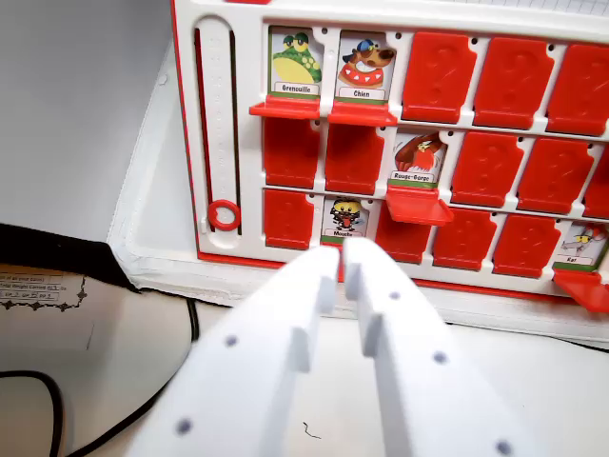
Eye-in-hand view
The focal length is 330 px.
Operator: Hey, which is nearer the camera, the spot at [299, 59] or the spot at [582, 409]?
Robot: spot at [299, 59]
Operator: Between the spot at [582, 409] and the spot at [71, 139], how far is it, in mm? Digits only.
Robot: 325
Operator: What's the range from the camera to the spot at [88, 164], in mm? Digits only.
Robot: 197
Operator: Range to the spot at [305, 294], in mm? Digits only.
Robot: 77
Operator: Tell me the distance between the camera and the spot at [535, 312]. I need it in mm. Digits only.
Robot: 191
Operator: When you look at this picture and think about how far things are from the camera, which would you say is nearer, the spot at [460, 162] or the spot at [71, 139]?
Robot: spot at [460, 162]
